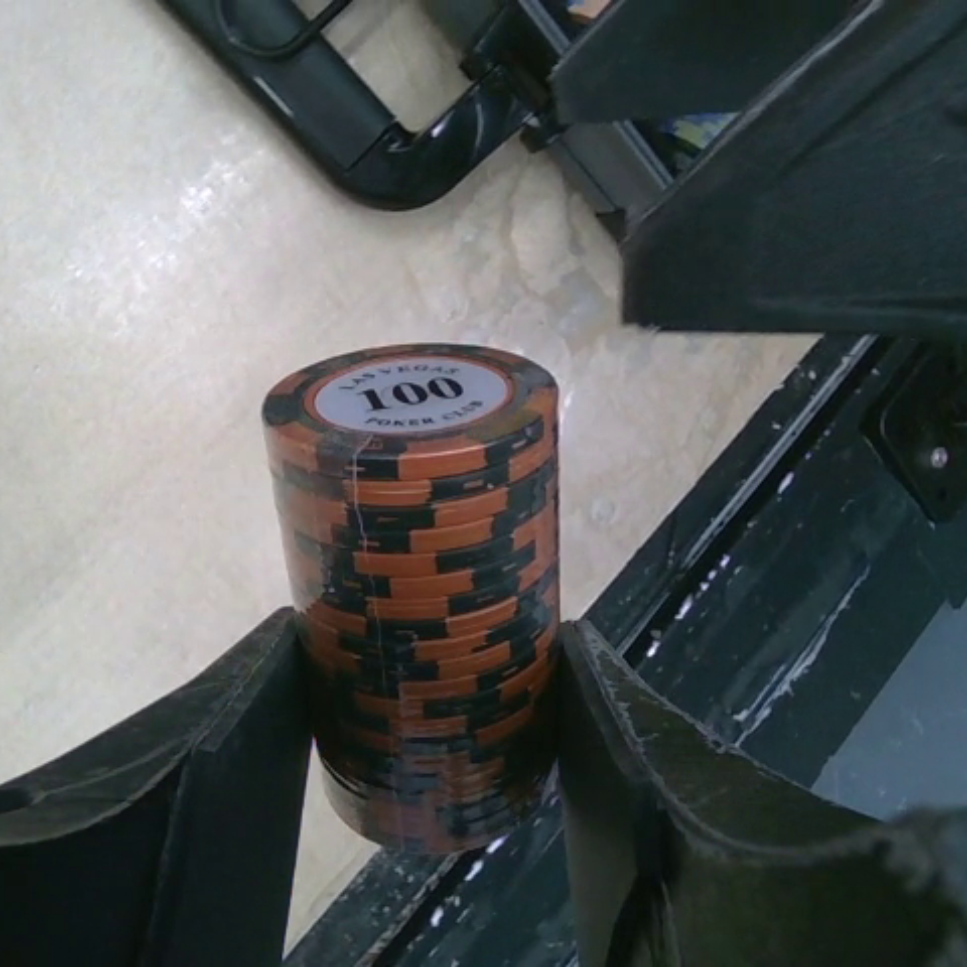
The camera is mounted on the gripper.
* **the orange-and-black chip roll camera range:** 11 cm.
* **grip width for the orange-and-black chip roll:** 4 cm.
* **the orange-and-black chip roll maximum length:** 7 cm.
